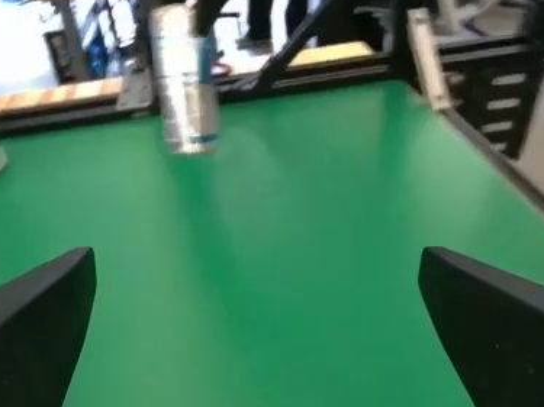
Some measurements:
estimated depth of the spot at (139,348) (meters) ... 0.394
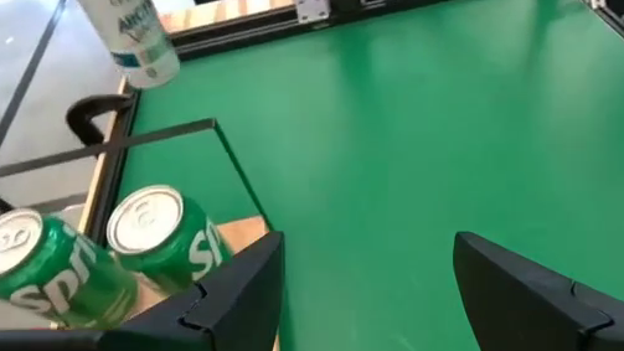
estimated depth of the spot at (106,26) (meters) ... 0.382
